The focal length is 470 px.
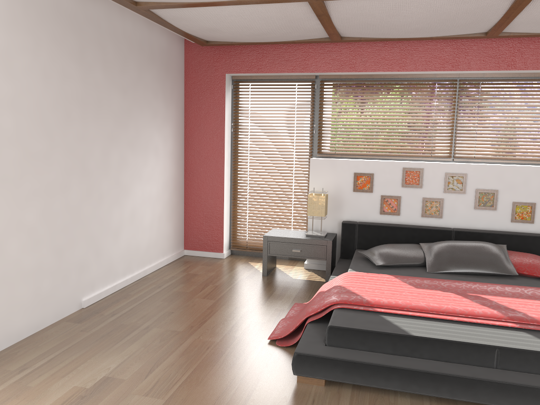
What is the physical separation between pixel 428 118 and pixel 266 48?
1.87 metres

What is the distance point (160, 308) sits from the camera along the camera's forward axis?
3810 millimetres

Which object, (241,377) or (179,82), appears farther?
(179,82)

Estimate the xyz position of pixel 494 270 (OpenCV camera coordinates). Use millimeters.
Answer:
(1843, 561, 3841)

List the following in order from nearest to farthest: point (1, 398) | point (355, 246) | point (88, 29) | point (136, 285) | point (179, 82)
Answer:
point (1, 398) → point (88, 29) → point (136, 285) → point (355, 246) → point (179, 82)

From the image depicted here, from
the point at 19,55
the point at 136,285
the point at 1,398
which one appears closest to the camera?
the point at 1,398

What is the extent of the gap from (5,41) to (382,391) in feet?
10.0

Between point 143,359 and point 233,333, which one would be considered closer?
point 143,359

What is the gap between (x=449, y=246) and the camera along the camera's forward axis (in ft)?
13.3

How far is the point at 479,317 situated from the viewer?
9.34 feet

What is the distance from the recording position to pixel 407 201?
4.76 meters

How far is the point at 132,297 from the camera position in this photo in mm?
4046

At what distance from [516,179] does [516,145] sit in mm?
416

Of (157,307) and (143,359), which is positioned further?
(157,307)

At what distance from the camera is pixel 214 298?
4.09 metres

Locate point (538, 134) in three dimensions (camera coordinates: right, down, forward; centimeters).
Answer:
(266, -68, 464)

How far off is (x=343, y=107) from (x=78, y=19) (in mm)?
2748

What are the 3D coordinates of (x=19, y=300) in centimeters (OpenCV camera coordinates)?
(-167, 65, 311)

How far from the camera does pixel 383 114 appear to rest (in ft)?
16.4

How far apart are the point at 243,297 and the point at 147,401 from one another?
172 centimetres

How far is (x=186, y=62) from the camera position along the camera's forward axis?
17.4 feet

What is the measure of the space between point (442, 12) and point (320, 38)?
142cm

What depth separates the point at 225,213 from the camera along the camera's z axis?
17.9 ft
